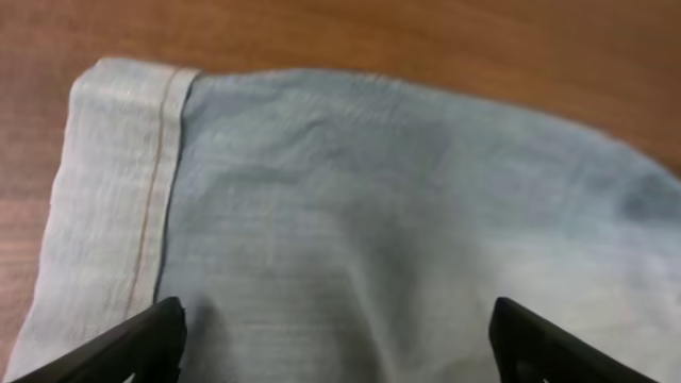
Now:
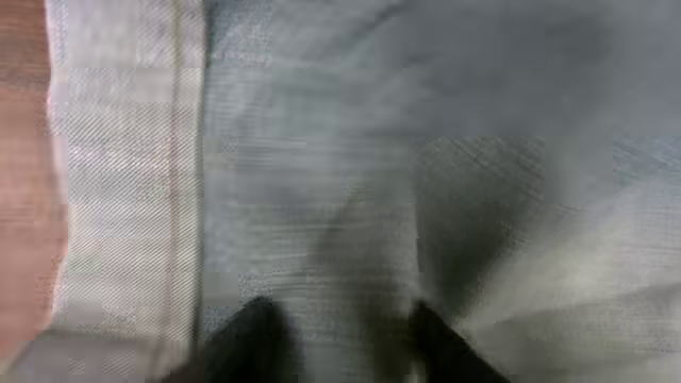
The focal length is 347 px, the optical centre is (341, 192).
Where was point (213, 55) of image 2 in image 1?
[181, 174]
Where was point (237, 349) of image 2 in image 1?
on the gripper
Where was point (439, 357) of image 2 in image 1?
on the gripper
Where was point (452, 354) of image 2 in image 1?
on the gripper
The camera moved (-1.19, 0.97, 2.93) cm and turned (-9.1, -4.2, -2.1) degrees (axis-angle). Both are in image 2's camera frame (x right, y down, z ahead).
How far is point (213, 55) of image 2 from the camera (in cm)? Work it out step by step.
In image 1: (181, 174)
Lens distortion: small
Corrected for the turn = (181, 174) rotated by (9.1, 4.2, 2.1) degrees = (210, 114)
Parallax in y = 114 − 55 = 59 px
Pixels from centre = 114 − 192 = -78 px
Depth = (focal length × move down − pixels from centre × move ahead) ÷ parallax = (347 × 0.97 − (-78) × 2.93) ÷ 59 = (336.59 − (-228.54)) ÷ 59 = 565.13 ÷ 59 = 9.6 cm
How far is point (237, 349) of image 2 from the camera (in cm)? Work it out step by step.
In image 1: it moves with the camera, so can't triangulate
Depth ≈ 6.7 cm
